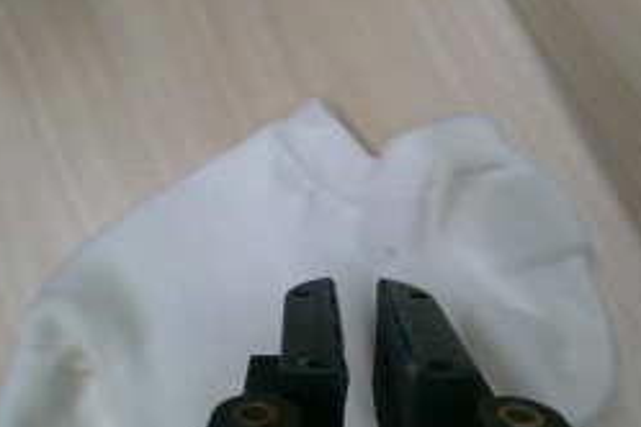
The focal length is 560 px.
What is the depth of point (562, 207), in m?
0.13
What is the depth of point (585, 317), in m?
0.13
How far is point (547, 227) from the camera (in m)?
0.13
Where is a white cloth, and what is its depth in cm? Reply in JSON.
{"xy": [441, 217], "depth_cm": 13.0}
